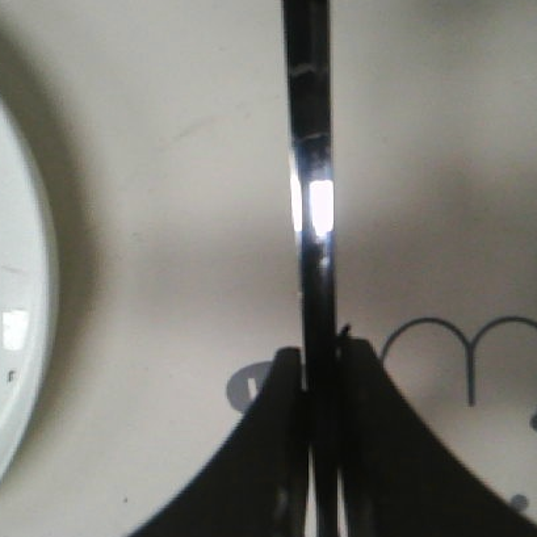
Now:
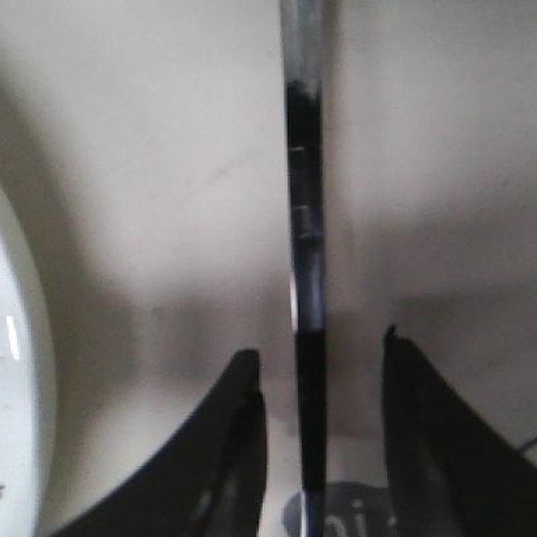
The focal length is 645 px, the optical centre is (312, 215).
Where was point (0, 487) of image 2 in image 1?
[12, 372]
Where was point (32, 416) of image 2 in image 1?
[40, 311]
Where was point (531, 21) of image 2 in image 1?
[400, 26]
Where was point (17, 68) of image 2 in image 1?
[37, 56]
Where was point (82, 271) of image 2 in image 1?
[80, 206]
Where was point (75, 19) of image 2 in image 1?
[81, 21]
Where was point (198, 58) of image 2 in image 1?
[170, 49]
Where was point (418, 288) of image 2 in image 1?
hidden
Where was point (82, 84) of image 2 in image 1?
[84, 68]
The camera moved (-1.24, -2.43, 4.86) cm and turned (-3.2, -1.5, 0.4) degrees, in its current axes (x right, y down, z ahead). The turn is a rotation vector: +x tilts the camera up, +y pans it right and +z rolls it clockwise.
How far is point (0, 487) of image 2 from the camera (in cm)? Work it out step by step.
In image 1: (12, 372)
Lens distortion: small
Corrected for the turn = (12, 372) rotated by (3.2, 1.5, -0.4) degrees = (37, 335)
Disparity in y = 335 - 487 = -152 px
Pixels from centre = 335 - 215 = 120 px
Depth = (focal length * move down - pixels from centre * move ahead) / disparity = (645 * (-2.43) - 120 * 4.86) / (-152) = (-1567.35 - 583.2) / (-152) = -2150.55 / (-152) = 14.1 cm
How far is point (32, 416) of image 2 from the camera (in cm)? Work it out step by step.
In image 1: (40, 311)
Lens distortion: small
Corrected for the turn = (40, 311) rotated by (3.2, 1.5, -0.4) degrees = (62, 275)
Disparity in y = 275 - 416 = -141 px
Pixels from centre = 275 - 215 = 60 px
Depth = (focal length * move down - pixels from centre * move ahead) / disparity = (645 * (-2.43) - 60 * 4.86) / (-141) = (-1567.35 - 291.6) / (-141) = -1858.95 / (-141) = 13.2 cm
